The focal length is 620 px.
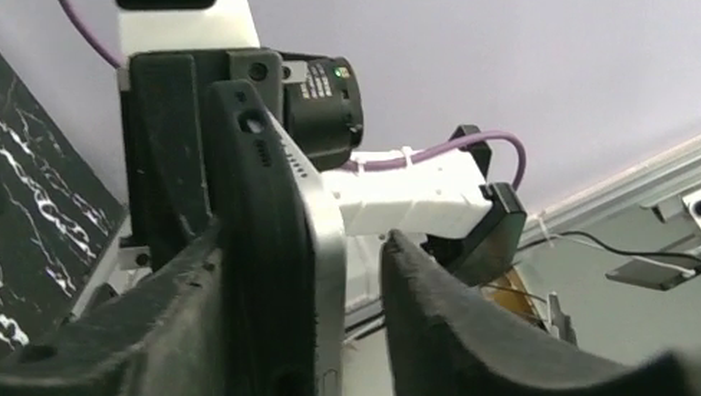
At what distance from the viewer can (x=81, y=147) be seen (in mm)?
735

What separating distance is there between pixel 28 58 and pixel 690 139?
833mm

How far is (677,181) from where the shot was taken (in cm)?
82.4

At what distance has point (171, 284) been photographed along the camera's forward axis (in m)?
0.101

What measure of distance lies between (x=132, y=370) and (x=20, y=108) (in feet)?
2.268

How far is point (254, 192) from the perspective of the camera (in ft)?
0.446

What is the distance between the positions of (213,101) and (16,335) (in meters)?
0.452

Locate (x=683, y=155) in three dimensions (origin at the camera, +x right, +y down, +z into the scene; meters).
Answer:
(0.426, -0.055, 0.815)

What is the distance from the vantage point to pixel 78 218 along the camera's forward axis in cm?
66.5

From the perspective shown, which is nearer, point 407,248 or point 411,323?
point 411,323

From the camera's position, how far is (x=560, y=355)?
74 millimetres

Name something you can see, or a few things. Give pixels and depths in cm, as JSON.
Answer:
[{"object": "phone", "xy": [285, 286], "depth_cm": 13.4}]

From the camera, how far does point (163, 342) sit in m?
0.079

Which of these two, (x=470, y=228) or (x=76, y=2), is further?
(x=76, y=2)

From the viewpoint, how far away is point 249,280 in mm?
136

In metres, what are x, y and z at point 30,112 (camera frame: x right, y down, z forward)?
(-0.359, -0.096, 0.672)

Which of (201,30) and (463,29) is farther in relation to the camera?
(463,29)

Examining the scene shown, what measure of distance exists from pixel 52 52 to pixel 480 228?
0.536m
